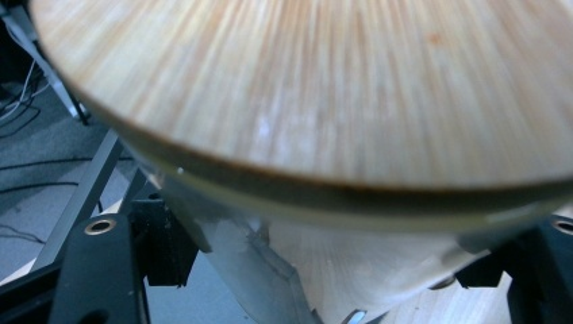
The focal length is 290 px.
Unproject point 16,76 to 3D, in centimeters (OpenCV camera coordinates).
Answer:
(-153.3, -49.0, 165.6)

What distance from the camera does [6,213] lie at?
117.2 centimetres

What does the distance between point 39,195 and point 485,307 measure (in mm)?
1545

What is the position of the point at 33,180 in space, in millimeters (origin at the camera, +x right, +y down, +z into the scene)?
(-1111, 78, 1274)

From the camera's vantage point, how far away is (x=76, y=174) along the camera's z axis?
1.278 meters

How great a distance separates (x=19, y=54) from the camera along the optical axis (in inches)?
63.06

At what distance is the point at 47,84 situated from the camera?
1.685 m

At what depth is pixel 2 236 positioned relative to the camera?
1102 mm

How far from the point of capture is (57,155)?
135.7 cm

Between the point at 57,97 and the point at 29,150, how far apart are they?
1.284 feet

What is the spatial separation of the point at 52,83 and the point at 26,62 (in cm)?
23.0

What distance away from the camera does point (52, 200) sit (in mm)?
1201

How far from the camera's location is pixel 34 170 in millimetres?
1306

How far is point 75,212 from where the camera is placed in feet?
0.643

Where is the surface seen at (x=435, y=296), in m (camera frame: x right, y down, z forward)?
(0.158, 0.142, 0.308)
